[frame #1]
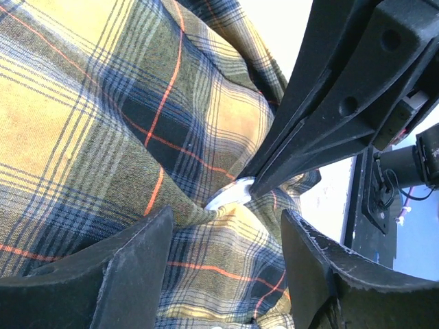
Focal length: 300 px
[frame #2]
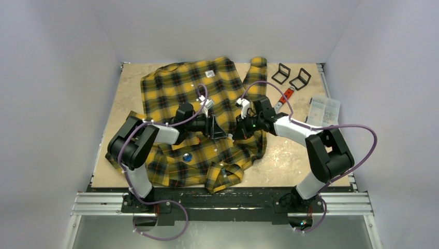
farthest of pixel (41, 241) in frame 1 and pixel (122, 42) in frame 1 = pixel (122, 42) in frame 1
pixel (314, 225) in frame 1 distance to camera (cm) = 32.1
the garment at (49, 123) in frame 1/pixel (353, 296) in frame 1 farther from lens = garment at (49, 123) in frame 1
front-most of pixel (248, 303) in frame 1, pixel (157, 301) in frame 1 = pixel (157, 301) in frame 1
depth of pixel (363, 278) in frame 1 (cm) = 6.4
